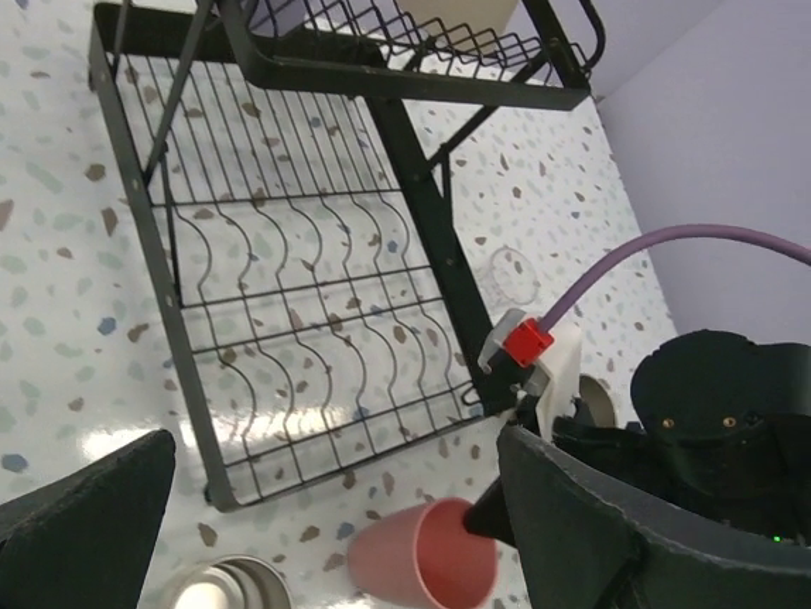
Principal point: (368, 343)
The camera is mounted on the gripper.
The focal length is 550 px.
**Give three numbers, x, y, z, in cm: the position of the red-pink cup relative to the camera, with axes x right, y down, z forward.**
(5.0, 17.2, 42.0)

